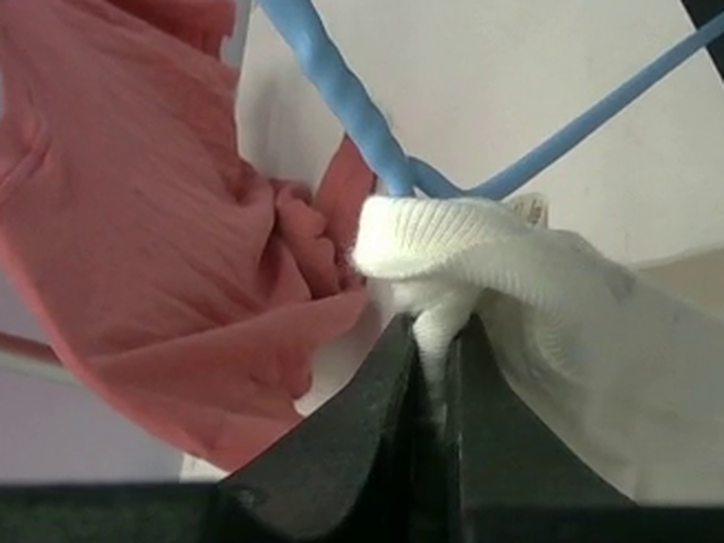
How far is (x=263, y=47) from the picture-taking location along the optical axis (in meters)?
0.907

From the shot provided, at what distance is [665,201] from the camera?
55.8 centimetres

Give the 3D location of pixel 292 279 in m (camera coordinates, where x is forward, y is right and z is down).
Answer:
(0.622, -0.047, 0.005)

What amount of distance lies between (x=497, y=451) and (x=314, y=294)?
581 millimetres

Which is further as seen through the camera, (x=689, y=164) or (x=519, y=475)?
(x=689, y=164)

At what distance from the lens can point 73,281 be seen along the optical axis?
1.381ft

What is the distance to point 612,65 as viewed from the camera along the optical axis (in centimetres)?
61.7

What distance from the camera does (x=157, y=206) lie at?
1.738 ft

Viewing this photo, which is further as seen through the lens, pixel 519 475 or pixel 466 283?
pixel 466 283

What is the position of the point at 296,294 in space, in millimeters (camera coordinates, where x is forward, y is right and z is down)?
(611, -43, 16)

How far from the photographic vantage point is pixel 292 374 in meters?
0.542

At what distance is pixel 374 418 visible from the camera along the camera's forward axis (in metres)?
0.095

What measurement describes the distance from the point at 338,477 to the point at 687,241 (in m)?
0.512

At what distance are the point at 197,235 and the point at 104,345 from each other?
149 millimetres

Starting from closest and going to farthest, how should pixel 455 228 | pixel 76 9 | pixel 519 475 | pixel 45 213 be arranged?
pixel 519 475 < pixel 455 228 < pixel 45 213 < pixel 76 9

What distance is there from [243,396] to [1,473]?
0.335m

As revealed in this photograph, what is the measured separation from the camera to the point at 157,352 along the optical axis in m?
0.421
